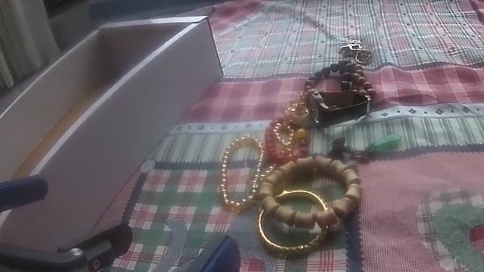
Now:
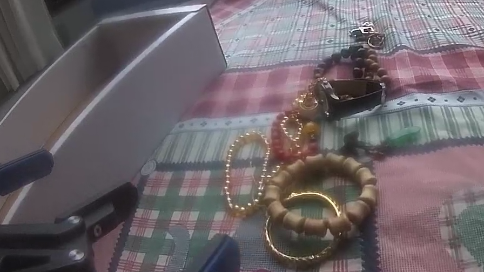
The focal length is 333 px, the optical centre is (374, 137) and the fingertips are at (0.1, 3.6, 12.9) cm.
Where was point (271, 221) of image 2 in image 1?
[264, 214]
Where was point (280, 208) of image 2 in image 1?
[273, 202]
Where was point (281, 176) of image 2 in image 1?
[274, 175]
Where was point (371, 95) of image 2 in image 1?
[358, 106]
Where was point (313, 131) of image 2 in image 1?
[303, 137]
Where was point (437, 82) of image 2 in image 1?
[418, 96]
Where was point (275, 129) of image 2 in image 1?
[269, 134]
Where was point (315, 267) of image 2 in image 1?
[304, 256]
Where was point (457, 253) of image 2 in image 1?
[433, 246]
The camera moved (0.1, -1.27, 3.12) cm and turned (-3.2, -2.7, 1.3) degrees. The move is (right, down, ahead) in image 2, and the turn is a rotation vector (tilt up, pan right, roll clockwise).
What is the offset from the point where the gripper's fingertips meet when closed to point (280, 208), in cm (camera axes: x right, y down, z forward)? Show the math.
In image 1: (273, 202)
Lens distortion: small
Without the rotation = (273, 202) rotated by (3.2, 2.7, -1.3) degrees = (292, 184)
Disparity in y = 184 - 208 = -24 px
Pixels from centre = 184 - 137 = 47 px
Depth = (focal length * move down - pixels from centre * move ahead) / disparity = (333 * (-1.27) - 47 * 3.12) / (-24) = (-422.91 - 146.64) / (-24) = -569.55 / (-24) = 23.7 cm
Right of the camera ≈ -7.0 cm
Down from the camera ≈ 5.3 cm
Offset = (right, down, depth) - fingertips = (-7.0, 5.3, 23.7) - (0.1, 3.6, 12.9) = (-7.1, 1.7, 10.8) cm
If I closed now, would that point be between the fingertips? no
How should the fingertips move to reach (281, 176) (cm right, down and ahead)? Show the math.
In image 1: (274, 175)
Lens distortion: small
Without the rotation = (274, 175) rotated by (3.2, 2.7, -1.3) degrees = (292, 158)
Disparity in y = 158 - 176 = -18 px
Pixels from centre = 158 - 137 = 21 px
Depth = (focal length * move down - pixels from centre * move ahead) / disparity = (333 * (-1.27) - 21 * 3.12) / (-18) = (-422.91 - 65.52) / (-18) = -488.43 / (-18) = 27.1 cm
Right of the camera ≈ -7.9 cm
Down from the camera ≈ 3.3 cm
Offset = (right, down, depth) - fingertips = (-7.9, 3.3, 27.1) - (0.1, 3.6, 12.9) = (-8.0, -0.3, 14.2) cm
If I closed now, would that point be between the fingertips? no
